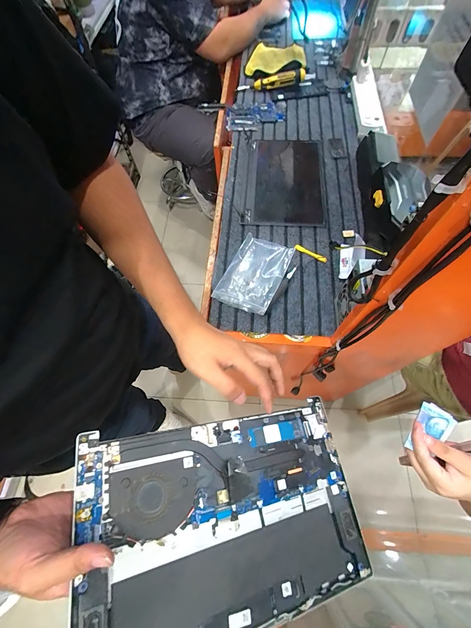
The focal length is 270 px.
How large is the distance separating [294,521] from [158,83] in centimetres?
151.2

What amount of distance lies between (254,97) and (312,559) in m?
1.198

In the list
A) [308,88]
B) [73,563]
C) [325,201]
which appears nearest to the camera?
[73,563]

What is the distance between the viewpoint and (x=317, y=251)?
666mm

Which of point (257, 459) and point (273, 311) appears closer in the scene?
point (257, 459)

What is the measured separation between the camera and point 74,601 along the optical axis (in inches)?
9.28

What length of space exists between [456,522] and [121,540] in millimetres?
1341

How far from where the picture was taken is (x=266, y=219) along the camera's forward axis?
702mm

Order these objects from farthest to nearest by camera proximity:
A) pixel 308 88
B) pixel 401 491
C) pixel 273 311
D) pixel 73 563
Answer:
pixel 401 491 > pixel 308 88 > pixel 273 311 > pixel 73 563

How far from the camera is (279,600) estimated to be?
287 millimetres

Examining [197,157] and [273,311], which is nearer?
[273,311]

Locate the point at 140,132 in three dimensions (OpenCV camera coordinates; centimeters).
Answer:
(-45.9, -87.6, 133.0)

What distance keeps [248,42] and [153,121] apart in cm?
50.1

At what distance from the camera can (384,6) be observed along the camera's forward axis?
127.9 cm

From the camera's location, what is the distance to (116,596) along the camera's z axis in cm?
24.8

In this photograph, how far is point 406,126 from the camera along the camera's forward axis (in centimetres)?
80.1

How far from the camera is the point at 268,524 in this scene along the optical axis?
319mm

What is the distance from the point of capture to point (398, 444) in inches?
45.10

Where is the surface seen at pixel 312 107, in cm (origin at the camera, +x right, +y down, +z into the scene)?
(25.7, -68.7, 91.7)

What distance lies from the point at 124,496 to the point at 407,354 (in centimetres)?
58.7

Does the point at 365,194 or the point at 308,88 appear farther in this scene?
the point at 308,88

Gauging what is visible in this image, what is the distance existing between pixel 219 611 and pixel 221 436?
0.156 metres

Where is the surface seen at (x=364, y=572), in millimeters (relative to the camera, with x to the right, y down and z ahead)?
(155, 310, 329)
